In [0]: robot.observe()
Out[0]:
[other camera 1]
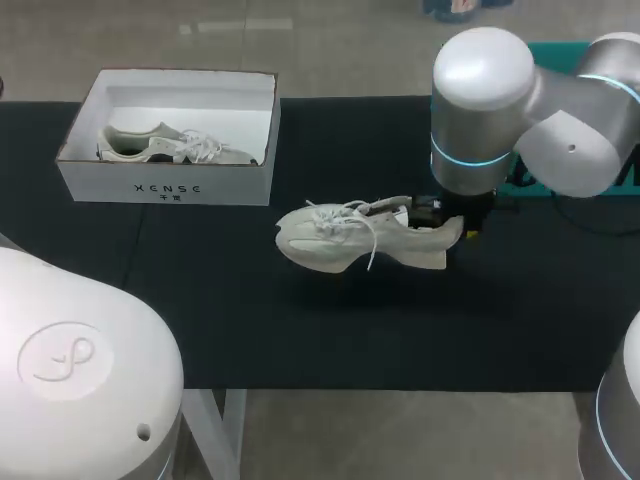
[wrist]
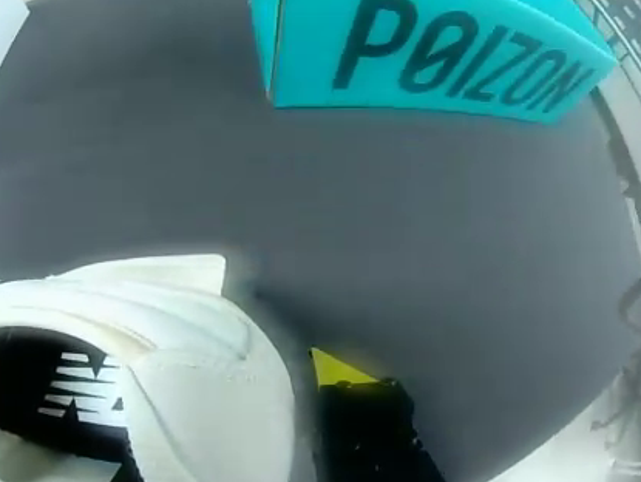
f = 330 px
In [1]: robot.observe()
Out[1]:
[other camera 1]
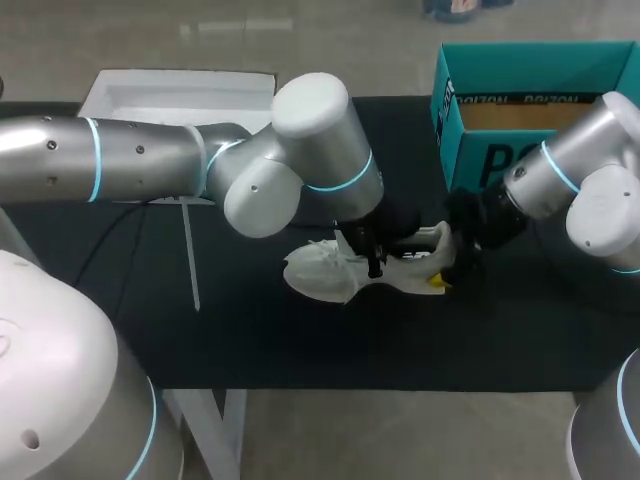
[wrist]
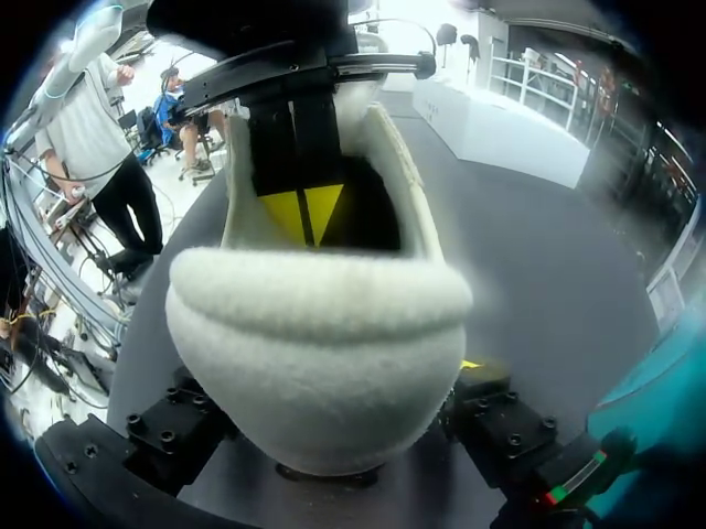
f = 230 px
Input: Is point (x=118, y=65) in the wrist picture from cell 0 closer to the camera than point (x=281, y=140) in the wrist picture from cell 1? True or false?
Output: False.
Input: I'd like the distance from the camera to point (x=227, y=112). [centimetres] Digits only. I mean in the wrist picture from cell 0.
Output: 25.8
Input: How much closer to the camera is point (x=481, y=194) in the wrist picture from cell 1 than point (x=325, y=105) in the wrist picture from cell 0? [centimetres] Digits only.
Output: 4.4
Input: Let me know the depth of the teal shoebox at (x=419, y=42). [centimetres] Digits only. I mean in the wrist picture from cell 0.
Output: 20.9
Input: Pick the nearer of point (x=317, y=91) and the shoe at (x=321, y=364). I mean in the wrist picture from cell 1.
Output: shoe at (x=321, y=364)
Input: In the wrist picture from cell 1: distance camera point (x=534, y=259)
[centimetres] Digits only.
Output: 16.9
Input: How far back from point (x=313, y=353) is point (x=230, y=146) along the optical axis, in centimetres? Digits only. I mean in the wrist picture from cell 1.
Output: 5.3
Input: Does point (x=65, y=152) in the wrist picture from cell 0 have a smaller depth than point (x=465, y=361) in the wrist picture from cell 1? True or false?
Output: False.
